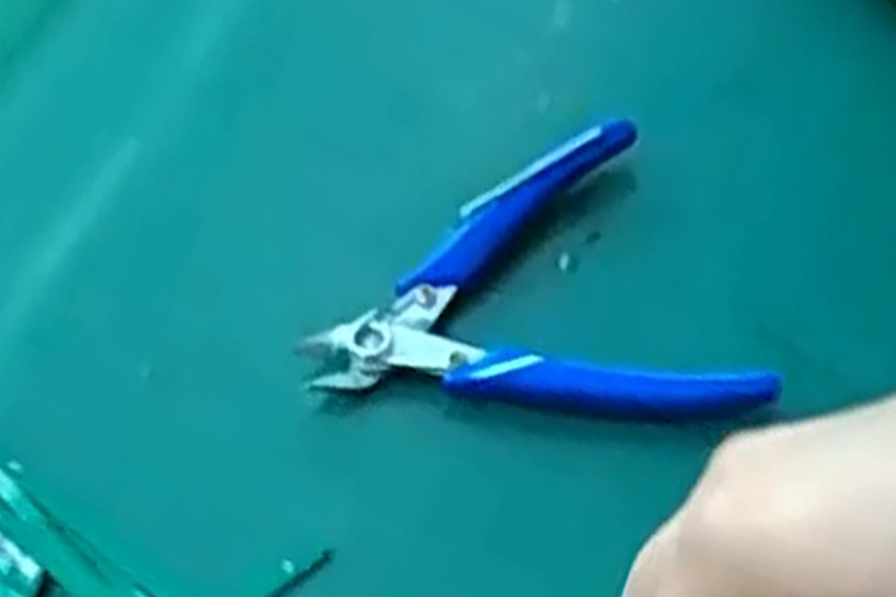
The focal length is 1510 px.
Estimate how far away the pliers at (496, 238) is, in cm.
42.7
